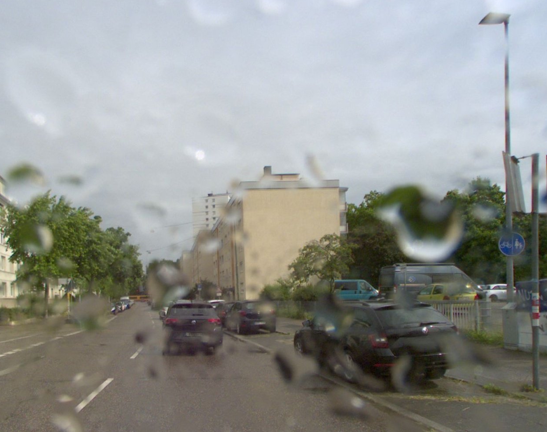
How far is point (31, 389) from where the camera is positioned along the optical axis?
652 centimetres

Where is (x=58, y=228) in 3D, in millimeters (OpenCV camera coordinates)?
(-16409, 693, 30388)

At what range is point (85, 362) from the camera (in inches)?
373

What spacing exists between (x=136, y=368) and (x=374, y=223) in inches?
1985

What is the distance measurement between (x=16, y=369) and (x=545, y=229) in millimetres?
59196

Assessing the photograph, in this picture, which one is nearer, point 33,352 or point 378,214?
point 33,352

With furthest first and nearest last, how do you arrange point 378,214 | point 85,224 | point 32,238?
point 378,214 → point 85,224 → point 32,238

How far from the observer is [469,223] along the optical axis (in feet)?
195

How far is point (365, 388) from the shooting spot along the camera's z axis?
287 inches

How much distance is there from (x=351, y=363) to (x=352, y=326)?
30.0 inches

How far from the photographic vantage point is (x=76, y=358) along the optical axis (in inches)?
407

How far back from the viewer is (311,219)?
5711 cm

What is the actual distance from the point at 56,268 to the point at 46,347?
1991 centimetres

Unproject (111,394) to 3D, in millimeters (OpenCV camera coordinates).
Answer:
(-2631, 2855, 6244)

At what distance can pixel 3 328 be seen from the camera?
24354mm

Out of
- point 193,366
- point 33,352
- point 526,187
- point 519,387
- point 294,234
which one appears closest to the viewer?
point 519,387

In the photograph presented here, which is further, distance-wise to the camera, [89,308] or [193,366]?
[89,308]

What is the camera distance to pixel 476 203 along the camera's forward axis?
62.0 m

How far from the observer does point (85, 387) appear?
6654 mm

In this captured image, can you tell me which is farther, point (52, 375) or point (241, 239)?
point (241, 239)

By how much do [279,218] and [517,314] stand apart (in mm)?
45299

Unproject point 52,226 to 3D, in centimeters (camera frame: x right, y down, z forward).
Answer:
(-1727, 48, 3101)

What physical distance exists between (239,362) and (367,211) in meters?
51.7
